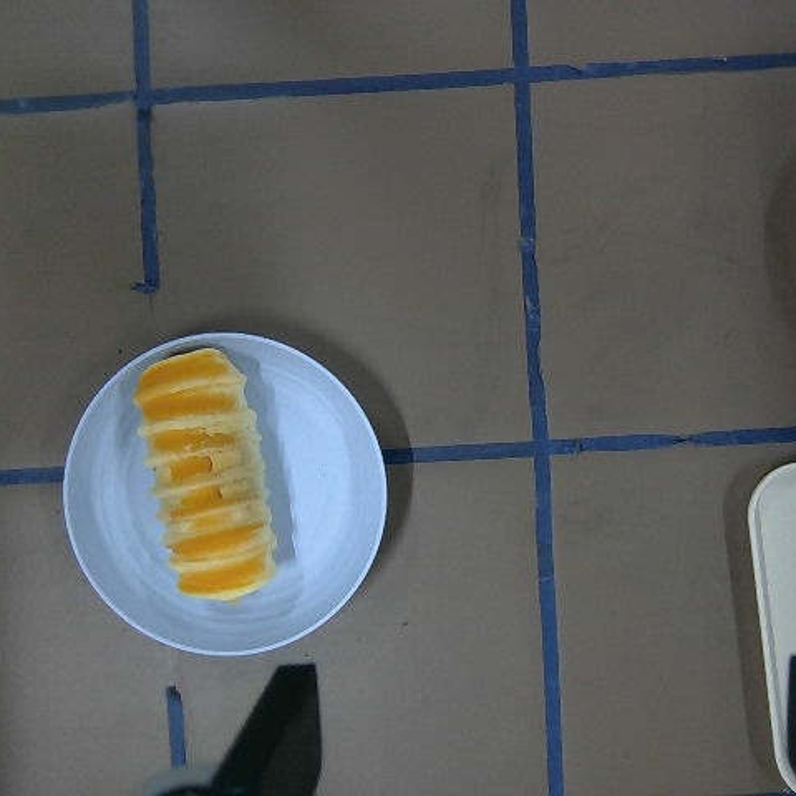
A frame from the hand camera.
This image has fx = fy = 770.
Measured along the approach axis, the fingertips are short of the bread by 30cm.
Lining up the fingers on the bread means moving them 19cm to the left and 1cm up.
